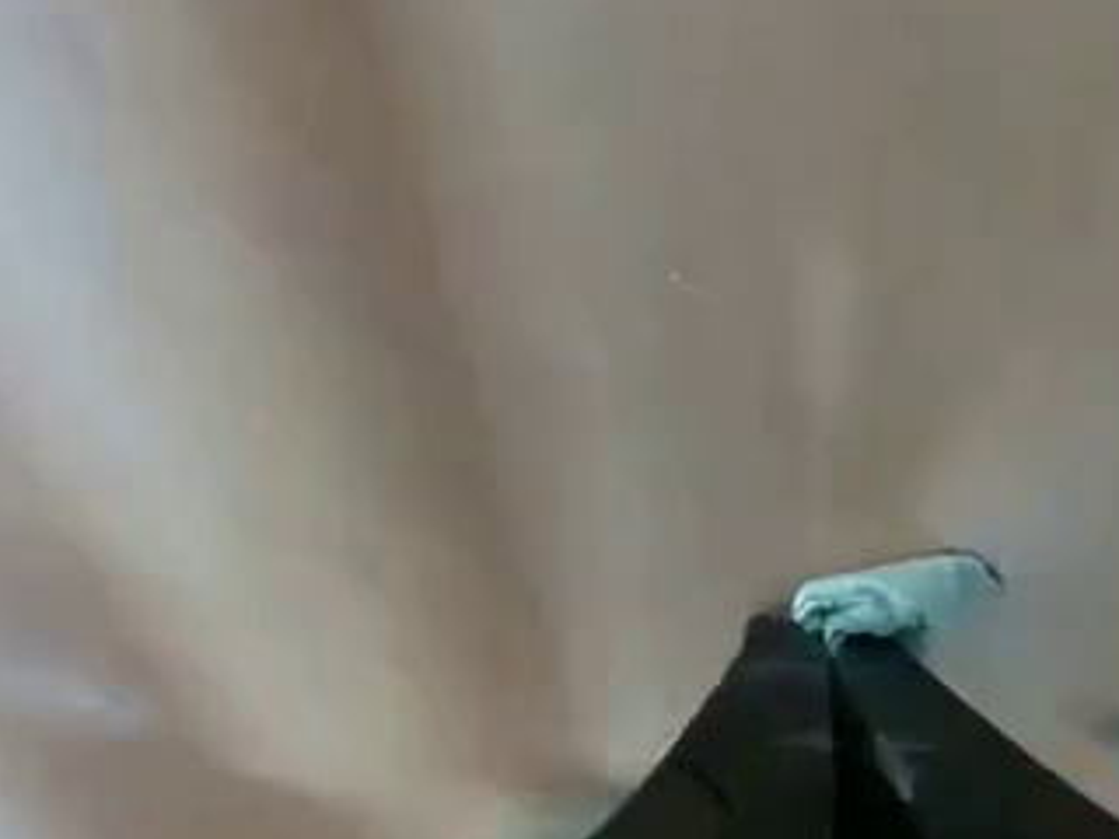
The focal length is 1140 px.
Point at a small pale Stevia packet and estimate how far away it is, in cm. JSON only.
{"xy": [889, 592], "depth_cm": 9.2}
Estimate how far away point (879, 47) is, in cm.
6.5
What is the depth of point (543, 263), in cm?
7.6
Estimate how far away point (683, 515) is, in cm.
8.9
